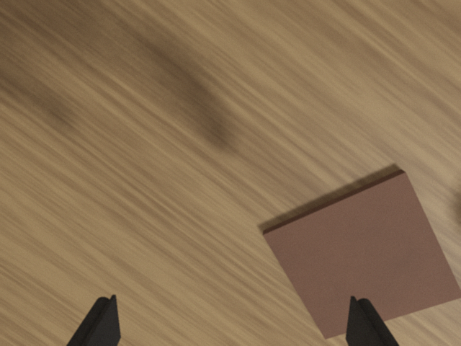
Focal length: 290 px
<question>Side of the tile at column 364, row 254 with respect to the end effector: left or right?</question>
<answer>right</answer>
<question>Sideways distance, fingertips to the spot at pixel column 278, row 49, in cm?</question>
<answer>3.0 cm to the right</answer>
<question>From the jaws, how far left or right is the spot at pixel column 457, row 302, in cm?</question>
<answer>17.4 cm to the right</answer>
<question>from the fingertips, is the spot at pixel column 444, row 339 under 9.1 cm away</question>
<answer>no</answer>
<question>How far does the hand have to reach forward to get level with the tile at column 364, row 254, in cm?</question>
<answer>9.0 cm</answer>
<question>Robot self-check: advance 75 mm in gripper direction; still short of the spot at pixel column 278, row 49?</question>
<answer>yes</answer>
